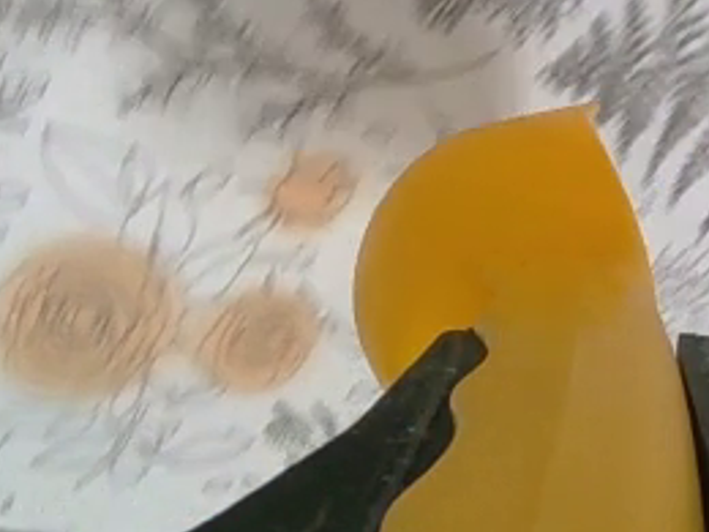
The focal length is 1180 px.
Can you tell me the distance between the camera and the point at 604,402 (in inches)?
4.41

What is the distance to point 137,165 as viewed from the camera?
25.9cm

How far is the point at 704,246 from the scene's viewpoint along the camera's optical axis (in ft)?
1.104

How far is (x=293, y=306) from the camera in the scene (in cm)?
29.0

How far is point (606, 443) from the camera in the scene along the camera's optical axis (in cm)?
10.1

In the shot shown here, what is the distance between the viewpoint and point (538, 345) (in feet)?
0.439

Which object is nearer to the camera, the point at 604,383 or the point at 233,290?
the point at 604,383

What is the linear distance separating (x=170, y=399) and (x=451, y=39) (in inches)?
4.18

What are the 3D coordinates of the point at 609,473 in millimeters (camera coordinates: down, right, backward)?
(17, 21, -95)

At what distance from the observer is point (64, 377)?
0.275 metres

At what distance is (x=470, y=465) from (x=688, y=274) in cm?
25.7

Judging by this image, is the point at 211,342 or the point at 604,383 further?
the point at 211,342

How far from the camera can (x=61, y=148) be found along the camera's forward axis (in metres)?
0.252

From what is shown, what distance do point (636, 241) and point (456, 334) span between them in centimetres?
3.7

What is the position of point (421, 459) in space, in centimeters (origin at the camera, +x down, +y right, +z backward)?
(1.6, 0.6, -10.0)

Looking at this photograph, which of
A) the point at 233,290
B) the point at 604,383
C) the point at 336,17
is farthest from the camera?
the point at 233,290

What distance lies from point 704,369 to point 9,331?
0.589 ft

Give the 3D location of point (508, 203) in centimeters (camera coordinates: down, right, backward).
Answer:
(-0.9, 2.3, -17.1)

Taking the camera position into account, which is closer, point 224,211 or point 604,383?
point 604,383

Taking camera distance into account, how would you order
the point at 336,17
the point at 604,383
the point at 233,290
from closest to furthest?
1. the point at 604,383
2. the point at 336,17
3. the point at 233,290

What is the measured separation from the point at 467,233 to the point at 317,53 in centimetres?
10.5

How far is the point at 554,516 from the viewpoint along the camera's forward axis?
0.086 metres

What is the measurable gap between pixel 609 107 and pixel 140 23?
12.1 centimetres
